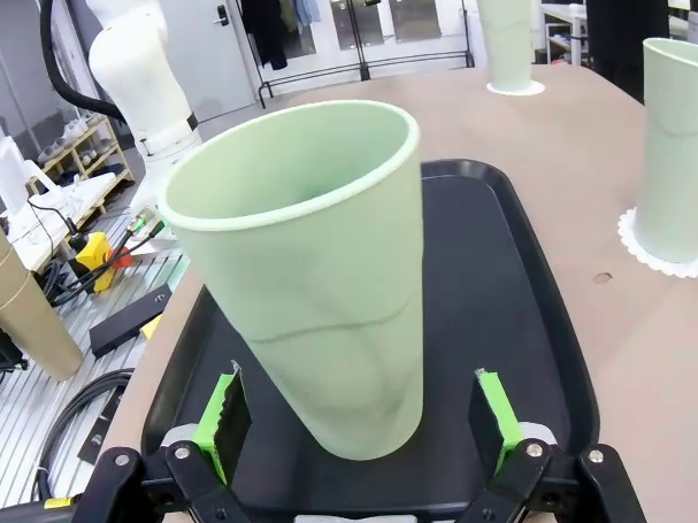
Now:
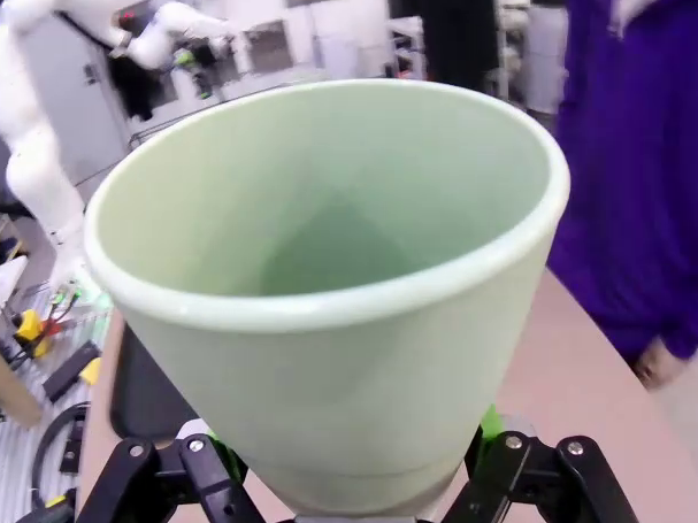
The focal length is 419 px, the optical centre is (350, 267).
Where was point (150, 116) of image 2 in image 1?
[284, 65]
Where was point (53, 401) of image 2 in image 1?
[97, 356]
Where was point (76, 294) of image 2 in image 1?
[161, 223]
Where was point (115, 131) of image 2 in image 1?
[245, 76]
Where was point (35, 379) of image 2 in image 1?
[85, 320]
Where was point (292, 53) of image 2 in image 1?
[441, 23]
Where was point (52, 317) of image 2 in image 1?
[124, 246]
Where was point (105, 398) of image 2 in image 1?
[148, 390]
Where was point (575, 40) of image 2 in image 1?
out of view
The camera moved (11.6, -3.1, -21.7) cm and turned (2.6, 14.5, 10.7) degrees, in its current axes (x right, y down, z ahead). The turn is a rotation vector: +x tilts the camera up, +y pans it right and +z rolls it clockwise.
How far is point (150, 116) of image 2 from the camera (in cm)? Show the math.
In image 1: (284, 65)
Lens distortion: too large to triangulate
Depth ≈ 350.5 cm
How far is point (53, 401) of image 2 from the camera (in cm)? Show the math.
In image 1: (97, 356)
Lens distortion: too large to triangulate
Depth ≈ 62.3 cm
